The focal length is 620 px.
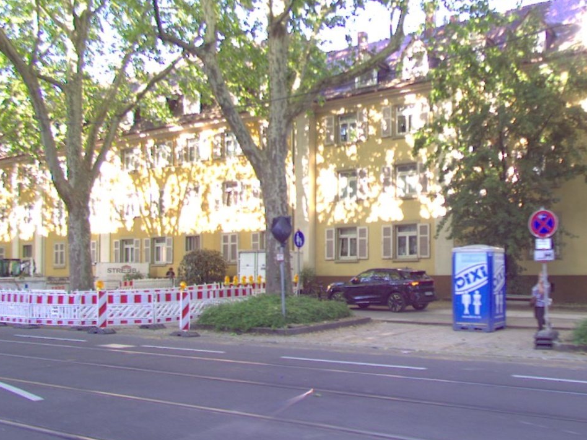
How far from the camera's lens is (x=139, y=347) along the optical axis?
13.7m

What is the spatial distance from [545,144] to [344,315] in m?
12.7

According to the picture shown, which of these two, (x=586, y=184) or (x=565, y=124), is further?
(x=586, y=184)

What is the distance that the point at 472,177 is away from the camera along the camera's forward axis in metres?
24.2

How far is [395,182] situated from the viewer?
97.9ft

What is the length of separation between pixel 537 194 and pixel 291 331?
46.9 ft

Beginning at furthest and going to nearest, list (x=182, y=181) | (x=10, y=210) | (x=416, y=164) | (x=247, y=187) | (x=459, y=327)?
(x=10, y=210) → (x=182, y=181) → (x=247, y=187) → (x=416, y=164) → (x=459, y=327)

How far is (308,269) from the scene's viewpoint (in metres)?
29.3

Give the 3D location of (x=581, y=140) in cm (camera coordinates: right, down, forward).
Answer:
(1177, -323, 2418)

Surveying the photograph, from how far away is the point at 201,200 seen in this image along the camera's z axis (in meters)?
37.5

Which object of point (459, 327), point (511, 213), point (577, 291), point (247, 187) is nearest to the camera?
point (459, 327)

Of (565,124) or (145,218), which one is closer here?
(565,124)

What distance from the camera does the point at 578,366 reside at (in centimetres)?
971

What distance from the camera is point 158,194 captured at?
39.9 meters

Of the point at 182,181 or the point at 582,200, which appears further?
the point at 182,181

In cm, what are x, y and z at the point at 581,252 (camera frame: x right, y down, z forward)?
(1172, 126, 2381)

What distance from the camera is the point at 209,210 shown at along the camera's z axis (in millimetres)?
36969

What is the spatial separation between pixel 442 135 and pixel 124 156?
2287 cm

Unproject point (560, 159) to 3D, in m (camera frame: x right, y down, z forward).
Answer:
(10.69, -2.41, 23.78)

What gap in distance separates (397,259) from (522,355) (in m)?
17.8

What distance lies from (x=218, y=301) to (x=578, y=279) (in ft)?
46.8

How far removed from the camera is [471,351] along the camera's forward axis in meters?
12.3

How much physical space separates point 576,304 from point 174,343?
15.8 m
